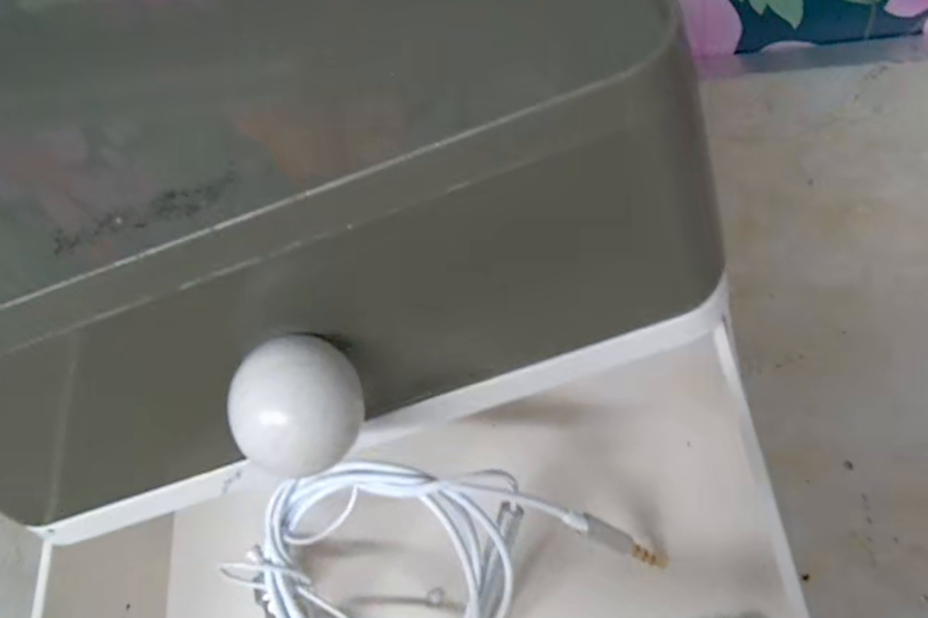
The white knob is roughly three centimetres across.
